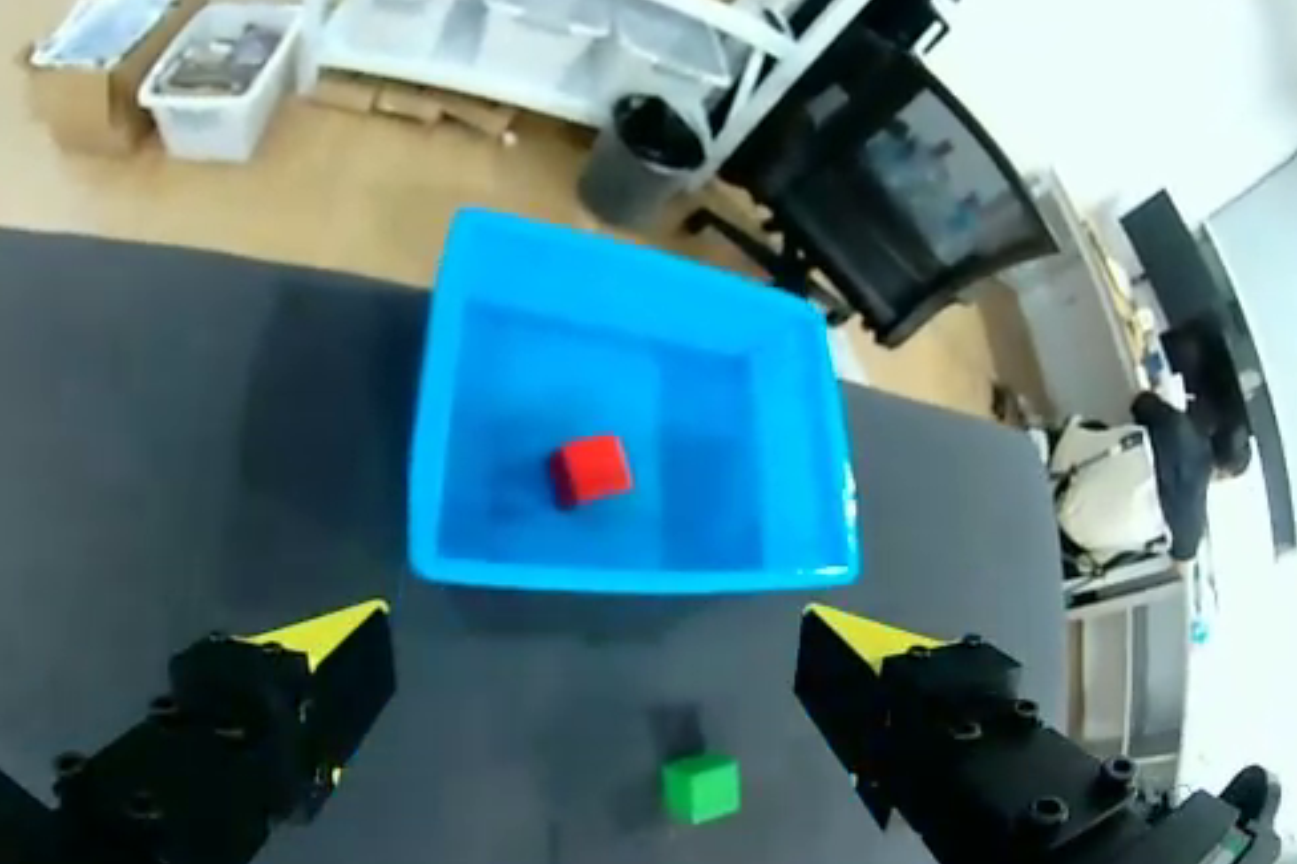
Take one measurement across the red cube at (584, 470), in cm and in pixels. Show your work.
True span ≈ 3.7 cm
Opposite edges: (553, 480), (624, 459)
Span in pixels = √((624 - 553)² + (480 - 459)²) = 74 px
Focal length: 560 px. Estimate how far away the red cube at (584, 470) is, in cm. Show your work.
Distance from the camera = focal length × true span / span in pixels = 560 × 3.7 / 74 = 28.0 cm
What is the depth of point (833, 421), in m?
0.30
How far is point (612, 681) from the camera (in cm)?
26.9
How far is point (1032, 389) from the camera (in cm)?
229.7
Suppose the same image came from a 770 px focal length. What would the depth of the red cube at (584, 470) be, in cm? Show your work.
Distance from the camera = focal length × true span / span in pixels = 770 × 3.7 / 74 = 38.5 cm
